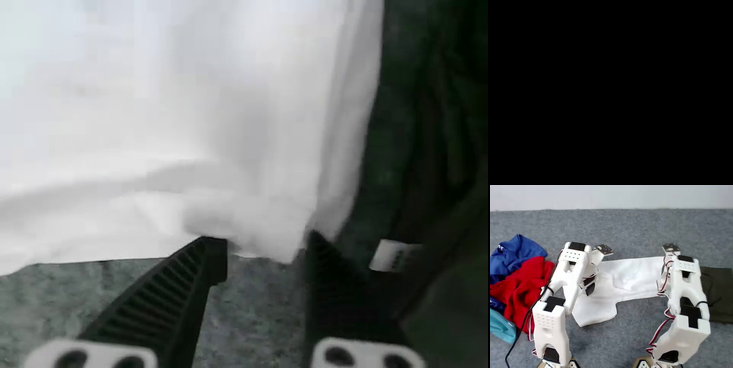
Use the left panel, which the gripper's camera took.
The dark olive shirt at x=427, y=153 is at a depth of 4 inches.
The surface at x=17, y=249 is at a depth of 5 inches.
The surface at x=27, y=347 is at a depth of 6 inches.
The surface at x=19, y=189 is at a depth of 5 inches.
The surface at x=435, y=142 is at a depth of 4 inches.
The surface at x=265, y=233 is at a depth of 5 inches.
